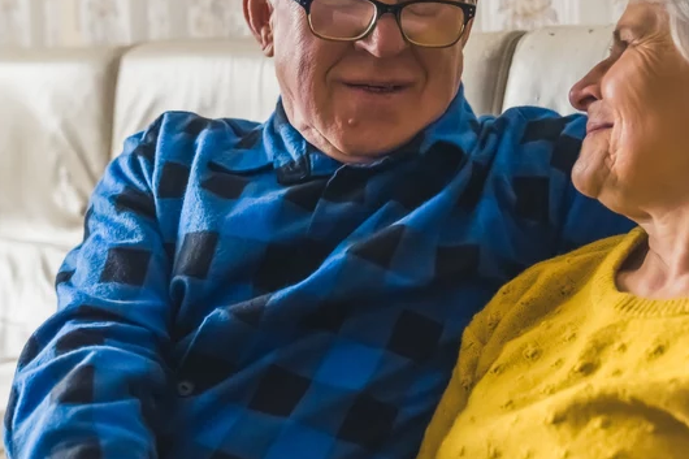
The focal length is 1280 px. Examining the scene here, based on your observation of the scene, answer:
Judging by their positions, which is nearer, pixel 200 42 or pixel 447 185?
pixel 447 185

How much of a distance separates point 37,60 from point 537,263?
118 cm

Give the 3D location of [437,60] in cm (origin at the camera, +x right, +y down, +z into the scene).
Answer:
(10, -17, 131)

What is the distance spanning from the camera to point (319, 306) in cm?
125

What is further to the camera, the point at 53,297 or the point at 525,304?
the point at 53,297

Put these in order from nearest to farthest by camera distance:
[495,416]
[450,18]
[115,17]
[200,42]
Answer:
[495,416] → [450,18] → [200,42] → [115,17]

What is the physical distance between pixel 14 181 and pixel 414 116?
1.06 meters

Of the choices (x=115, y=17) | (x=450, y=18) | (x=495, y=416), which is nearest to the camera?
(x=495, y=416)

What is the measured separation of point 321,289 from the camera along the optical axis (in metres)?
1.24

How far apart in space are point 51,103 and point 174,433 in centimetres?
98

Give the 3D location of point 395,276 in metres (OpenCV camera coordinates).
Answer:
(0.05, 0.04, 1.23)

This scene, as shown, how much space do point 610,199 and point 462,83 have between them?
15.9 inches

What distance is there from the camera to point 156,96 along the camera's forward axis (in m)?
1.92

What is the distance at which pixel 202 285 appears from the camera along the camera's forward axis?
1308mm

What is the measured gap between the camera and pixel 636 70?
1057mm

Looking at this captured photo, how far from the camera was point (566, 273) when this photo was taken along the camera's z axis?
1186 millimetres

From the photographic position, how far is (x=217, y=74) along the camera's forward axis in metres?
1.81

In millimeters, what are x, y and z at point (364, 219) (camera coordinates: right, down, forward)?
(20, -11, 1293)

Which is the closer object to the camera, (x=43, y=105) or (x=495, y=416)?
(x=495, y=416)

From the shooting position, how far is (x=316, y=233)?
1292 mm

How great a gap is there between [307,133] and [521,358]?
371 millimetres

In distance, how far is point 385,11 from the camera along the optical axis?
1.28m

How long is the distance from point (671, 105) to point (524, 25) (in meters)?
0.76
